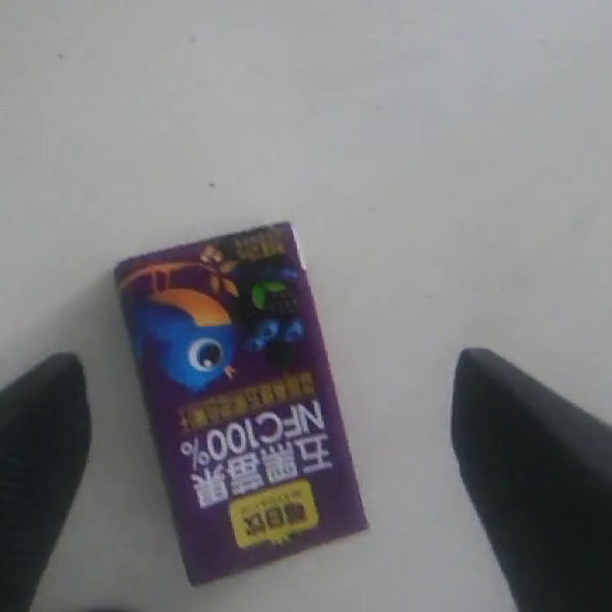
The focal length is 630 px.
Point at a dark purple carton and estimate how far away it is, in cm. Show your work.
Pixel: (218, 311)
Edge pixels: (202, 242), (279, 558)
Apparent span = √((279 - 202)² + (558 - 242)²) = 325 px
Physical span ≈ 7.7 cm
Depth = focal length × physical span / apparent span = 630 × 7.7 / 325 = 14.9 cm
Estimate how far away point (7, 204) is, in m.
0.168
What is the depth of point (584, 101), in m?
0.201
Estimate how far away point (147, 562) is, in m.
0.168
